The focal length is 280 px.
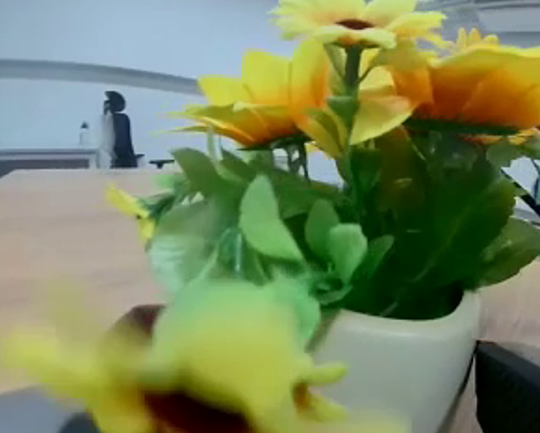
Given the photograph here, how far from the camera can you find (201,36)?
275.3 centimetres

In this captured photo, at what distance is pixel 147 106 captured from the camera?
2.81m

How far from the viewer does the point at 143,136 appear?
288.1 cm

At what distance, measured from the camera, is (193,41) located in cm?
273.9

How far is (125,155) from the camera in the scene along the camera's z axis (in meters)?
2.30

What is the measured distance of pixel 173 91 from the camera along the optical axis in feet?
9.43

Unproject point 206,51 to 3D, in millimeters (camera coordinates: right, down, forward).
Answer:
(-750, -1749, 2837)

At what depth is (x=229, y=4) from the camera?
2733 mm

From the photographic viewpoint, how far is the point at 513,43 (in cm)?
231.4

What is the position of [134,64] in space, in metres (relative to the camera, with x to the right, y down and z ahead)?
(-1.389, -1.447, 2.563)

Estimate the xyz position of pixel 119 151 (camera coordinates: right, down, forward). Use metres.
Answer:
(-1.248, -0.515, 2.271)

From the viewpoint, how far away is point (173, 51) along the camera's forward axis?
8.818 ft
